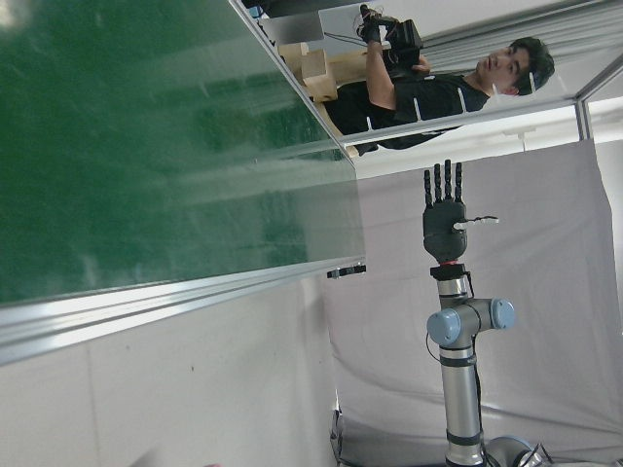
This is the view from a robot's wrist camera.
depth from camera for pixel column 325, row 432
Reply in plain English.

From the lens, pixel column 325, row 432 is about 1.444 m away.

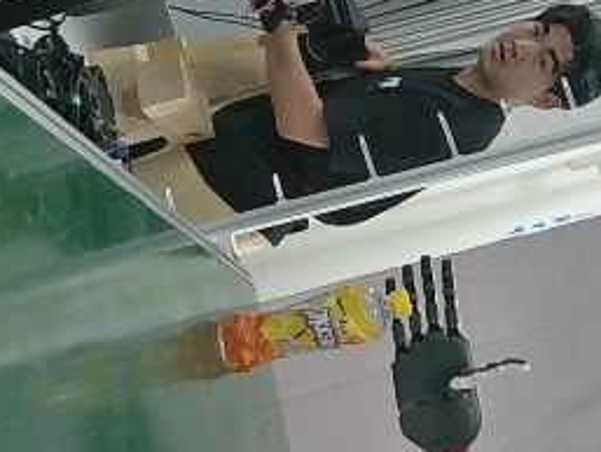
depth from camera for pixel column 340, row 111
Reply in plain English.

From the lens, pixel column 340, row 111 is about 1.949 m away.

